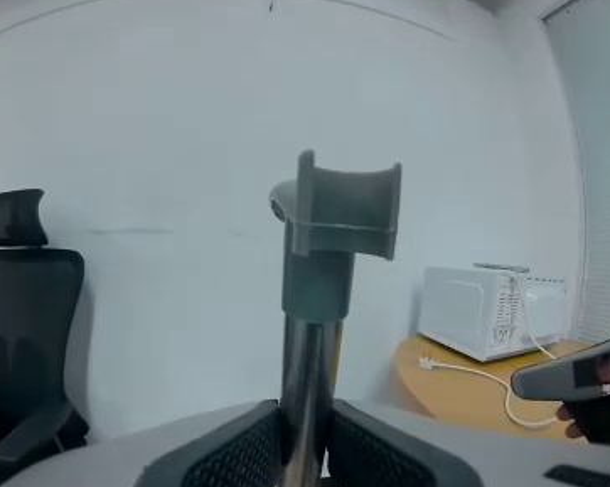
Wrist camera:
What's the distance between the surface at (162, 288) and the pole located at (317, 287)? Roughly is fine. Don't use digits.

Thirty-two inches

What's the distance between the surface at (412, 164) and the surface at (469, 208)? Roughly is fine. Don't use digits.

Thirteen inches

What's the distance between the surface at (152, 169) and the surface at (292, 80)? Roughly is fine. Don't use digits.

Twenty-two inches

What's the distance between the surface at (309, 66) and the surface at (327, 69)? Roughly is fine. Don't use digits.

Three inches

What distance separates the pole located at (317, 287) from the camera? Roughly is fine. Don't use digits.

Three inches

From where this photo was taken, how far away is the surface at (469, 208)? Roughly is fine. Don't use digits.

Thirty-eight inches

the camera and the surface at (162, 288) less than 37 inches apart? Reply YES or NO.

YES

